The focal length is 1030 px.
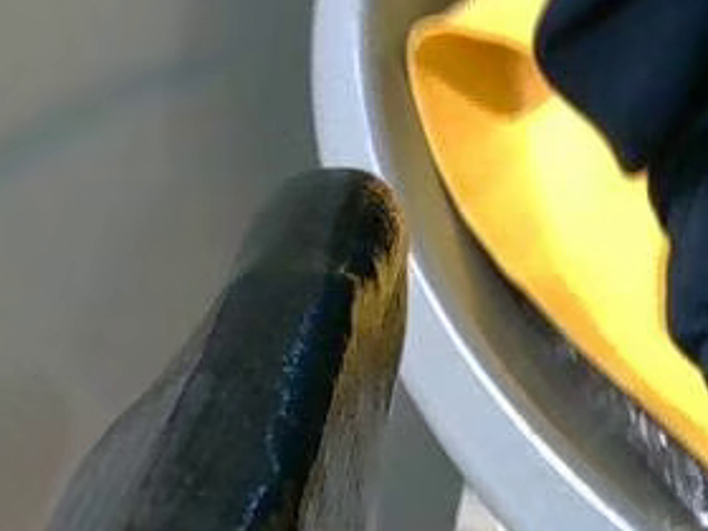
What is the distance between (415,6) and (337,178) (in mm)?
142

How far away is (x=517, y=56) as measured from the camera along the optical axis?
0.20 m

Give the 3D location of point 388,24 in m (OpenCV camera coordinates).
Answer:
(0.007, -0.053, 0.222)

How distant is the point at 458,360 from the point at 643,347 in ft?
0.10

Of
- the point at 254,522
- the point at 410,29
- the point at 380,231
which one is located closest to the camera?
the point at 254,522

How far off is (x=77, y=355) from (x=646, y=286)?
131mm

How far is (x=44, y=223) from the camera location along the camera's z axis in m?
0.23

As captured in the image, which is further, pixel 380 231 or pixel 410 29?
pixel 410 29

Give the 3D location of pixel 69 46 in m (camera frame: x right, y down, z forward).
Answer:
(-0.061, -0.048, 0.227)

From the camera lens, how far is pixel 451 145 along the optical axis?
207mm

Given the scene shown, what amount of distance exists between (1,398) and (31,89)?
2.54 inches

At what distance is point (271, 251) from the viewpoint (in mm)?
83

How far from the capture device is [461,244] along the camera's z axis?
19.8 centimetres

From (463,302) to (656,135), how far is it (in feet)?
0.15

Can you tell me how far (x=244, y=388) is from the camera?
0.07 meters

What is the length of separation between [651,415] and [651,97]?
0.175 feet

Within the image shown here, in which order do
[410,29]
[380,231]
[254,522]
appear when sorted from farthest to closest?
1. [410,29]
2. [380,231]
3. [254,522]

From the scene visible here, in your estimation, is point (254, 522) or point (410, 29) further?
point (410, 29)

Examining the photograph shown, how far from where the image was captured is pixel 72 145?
0.758 ft

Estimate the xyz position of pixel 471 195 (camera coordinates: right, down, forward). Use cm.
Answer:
(2.3, -1.4, 20.0)

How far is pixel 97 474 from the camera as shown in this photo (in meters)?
0.07

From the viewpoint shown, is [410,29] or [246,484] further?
[410,29]

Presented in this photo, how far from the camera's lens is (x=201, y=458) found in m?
0.07
